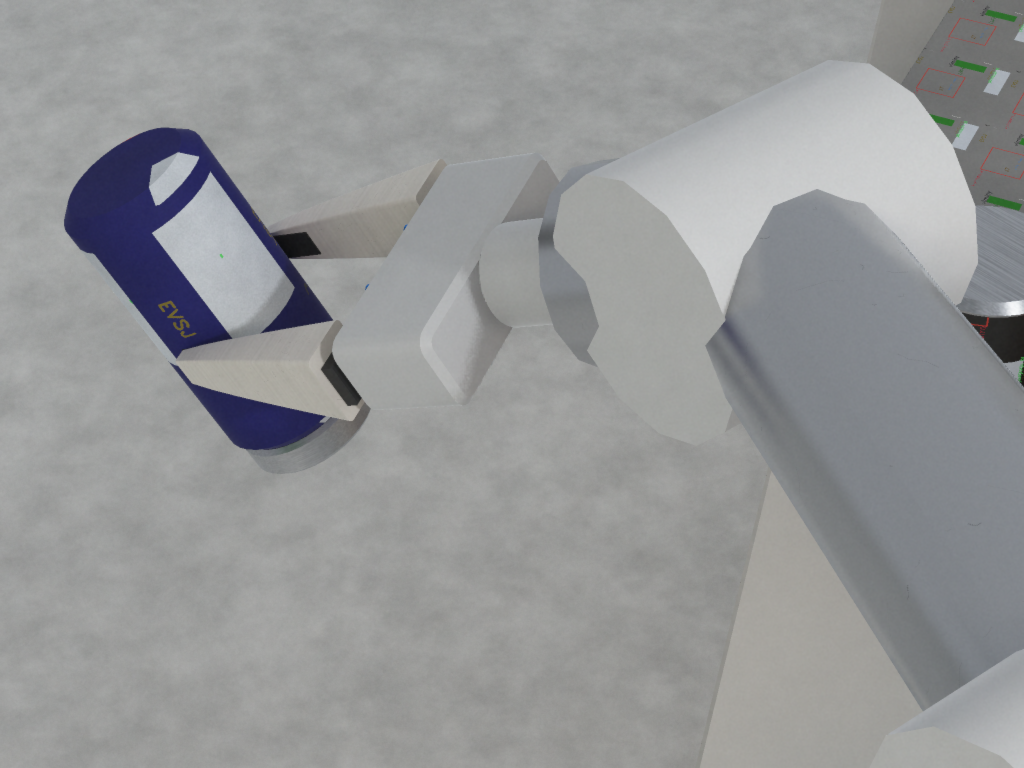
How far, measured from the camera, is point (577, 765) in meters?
2.082

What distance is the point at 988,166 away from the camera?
114.4cm

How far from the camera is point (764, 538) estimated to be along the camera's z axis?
1.039 m

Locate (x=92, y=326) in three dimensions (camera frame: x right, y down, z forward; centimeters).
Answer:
(-45.7, -6.3, 253.8)

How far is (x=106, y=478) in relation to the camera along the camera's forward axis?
2.364 metres

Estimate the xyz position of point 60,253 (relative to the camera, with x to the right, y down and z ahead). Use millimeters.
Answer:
(-510, -147, 2632)

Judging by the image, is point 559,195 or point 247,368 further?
point 247,368

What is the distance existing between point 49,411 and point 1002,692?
1983 mm

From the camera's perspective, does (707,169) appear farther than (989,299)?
No

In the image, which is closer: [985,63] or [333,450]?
[333,450]

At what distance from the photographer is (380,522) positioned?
90.92 inches

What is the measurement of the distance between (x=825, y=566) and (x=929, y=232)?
10.79 inches

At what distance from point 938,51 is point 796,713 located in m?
0.412

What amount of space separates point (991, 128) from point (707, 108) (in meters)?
1.651

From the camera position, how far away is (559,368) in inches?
97.24

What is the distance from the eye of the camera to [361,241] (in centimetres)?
96.6

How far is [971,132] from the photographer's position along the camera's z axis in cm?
116.5
